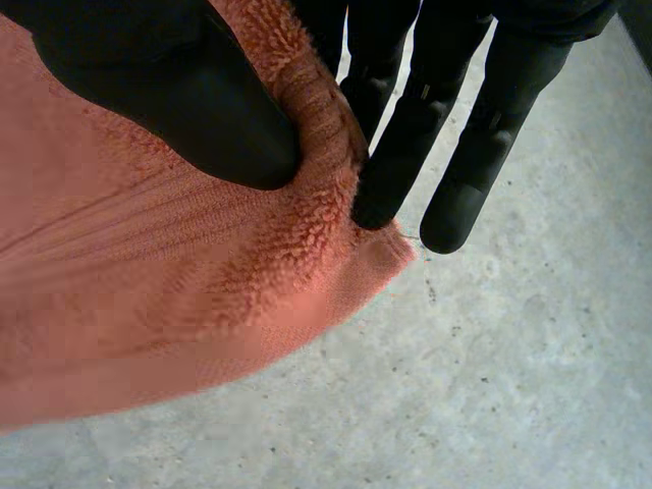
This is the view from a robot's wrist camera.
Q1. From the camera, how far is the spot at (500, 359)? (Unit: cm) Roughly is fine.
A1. Its depth is about 68 centimetres.

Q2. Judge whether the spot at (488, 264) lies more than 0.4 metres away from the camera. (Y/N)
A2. Y

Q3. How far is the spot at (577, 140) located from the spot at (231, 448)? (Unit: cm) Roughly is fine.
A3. Straight line: 86 centimetres.

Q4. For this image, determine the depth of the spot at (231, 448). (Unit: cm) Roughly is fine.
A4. Its depth is about 51 centimetres.

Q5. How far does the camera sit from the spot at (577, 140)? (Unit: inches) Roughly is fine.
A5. That's 32 inches.

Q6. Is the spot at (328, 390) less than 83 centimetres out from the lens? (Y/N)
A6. Y

